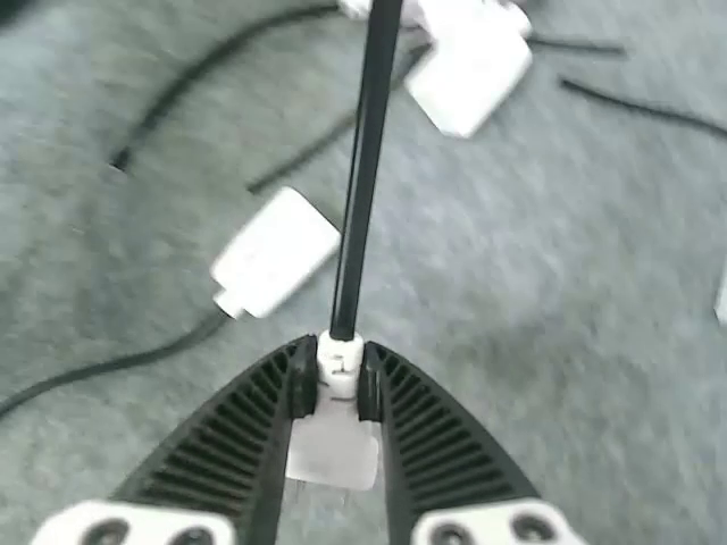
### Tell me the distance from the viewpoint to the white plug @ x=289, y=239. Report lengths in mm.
Roughly 222 mm.

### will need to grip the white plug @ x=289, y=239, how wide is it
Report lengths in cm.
About 3.5 cm across.

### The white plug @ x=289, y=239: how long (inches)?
around 2.3 in

